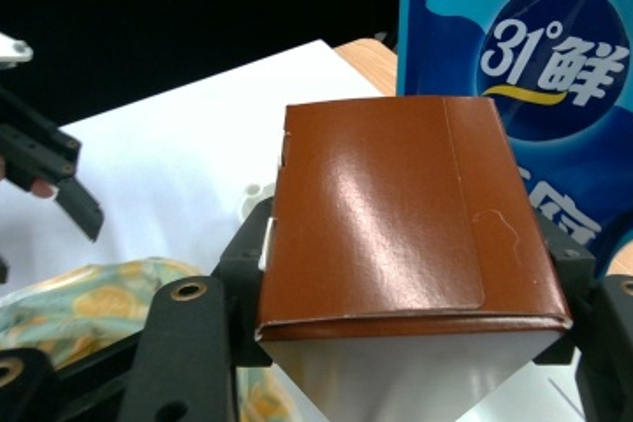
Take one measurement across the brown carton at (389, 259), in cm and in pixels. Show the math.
Actual size ≈ 5.3 cm
Edge pixels: (268, 259), (549, 259)
Size in the image = 549 - 268 = 281 px
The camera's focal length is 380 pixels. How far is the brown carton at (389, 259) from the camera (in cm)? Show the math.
Depth = focal length × actual size / size in the image = 380 × 5.3 / 281 = 7.2 cm
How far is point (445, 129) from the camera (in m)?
0.091
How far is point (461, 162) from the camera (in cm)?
8.5
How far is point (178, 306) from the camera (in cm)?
6.7
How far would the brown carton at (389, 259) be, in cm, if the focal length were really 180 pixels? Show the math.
Depth = focal length × actual size / size in the image = 180 × 5.3 / 281 = 3.4 cm
